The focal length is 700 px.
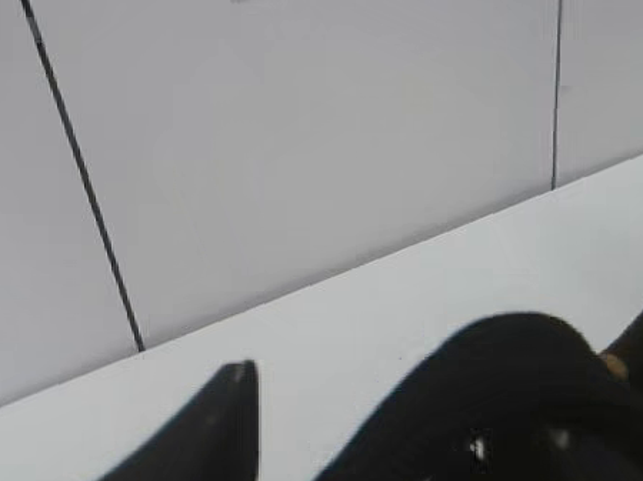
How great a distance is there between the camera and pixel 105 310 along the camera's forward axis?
539mm

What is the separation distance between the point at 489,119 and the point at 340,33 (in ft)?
0.575

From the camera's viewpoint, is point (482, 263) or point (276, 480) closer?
point (276, 480)

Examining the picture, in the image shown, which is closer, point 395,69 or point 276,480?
point 276,480

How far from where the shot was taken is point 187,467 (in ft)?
0.278

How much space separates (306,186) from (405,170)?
0.312ft

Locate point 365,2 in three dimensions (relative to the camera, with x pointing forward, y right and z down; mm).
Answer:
(529, 33, -181)

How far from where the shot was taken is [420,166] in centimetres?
61.6

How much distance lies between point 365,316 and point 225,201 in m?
0.140

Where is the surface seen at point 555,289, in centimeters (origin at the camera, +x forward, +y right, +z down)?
(53.0, 17.9, 3.7)

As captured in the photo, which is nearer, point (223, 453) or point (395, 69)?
point (223, 453)

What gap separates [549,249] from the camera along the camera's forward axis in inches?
22.74

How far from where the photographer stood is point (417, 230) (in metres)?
0.645

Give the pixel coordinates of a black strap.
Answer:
(470, 360)

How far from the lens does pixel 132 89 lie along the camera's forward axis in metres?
0.484

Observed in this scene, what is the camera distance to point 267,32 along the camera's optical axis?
1.661 feet

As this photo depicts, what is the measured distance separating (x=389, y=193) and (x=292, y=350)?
18.0cm

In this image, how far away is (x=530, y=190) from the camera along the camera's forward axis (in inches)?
27.14
